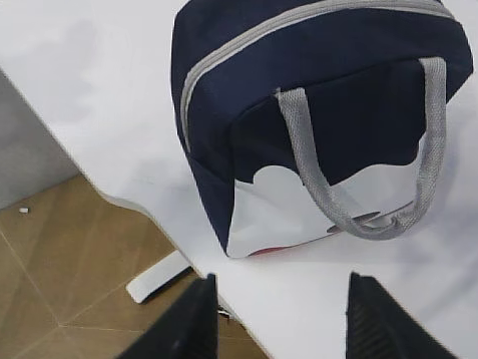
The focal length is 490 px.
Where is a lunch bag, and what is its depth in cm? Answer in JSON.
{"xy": [311, 88], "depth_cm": 32.0}
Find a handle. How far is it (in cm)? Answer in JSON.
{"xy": [294, 101], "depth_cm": 31.7}
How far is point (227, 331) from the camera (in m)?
1.31
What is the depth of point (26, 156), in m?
1.54
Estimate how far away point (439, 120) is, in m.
0.35
